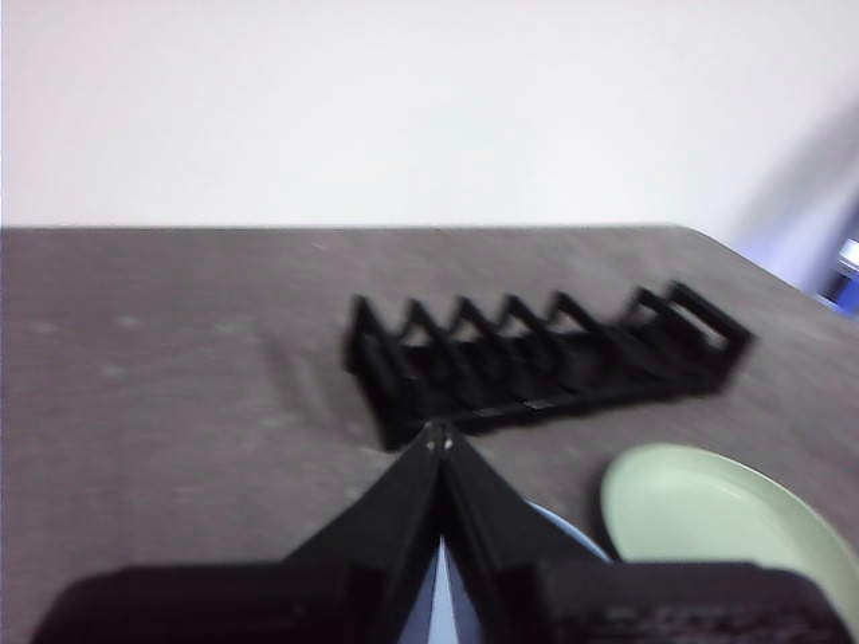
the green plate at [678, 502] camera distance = 503 mm
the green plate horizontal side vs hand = right
